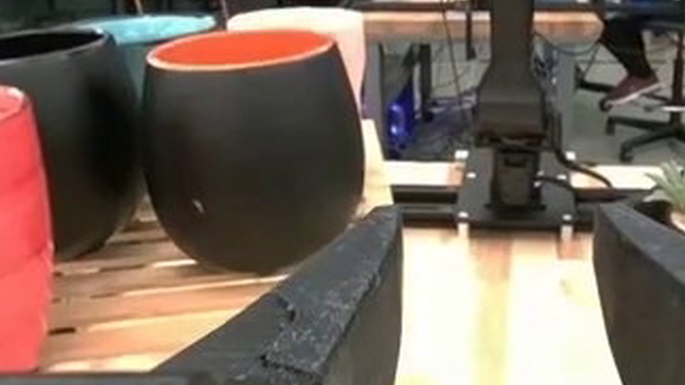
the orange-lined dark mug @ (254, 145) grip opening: 10.6 centimetres.
